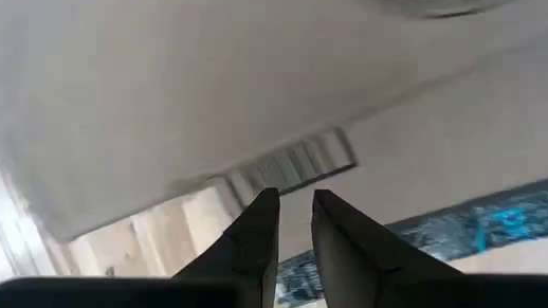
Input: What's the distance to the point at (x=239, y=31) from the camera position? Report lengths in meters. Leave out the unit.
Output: 0.189
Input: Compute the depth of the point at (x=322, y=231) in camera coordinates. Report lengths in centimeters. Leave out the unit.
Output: 9.2
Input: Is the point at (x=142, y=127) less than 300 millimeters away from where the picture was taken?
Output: Yes
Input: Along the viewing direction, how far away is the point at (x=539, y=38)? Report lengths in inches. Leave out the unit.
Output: 6.5
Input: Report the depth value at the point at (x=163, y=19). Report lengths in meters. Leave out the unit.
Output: 0.194
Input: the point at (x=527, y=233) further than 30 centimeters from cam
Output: No
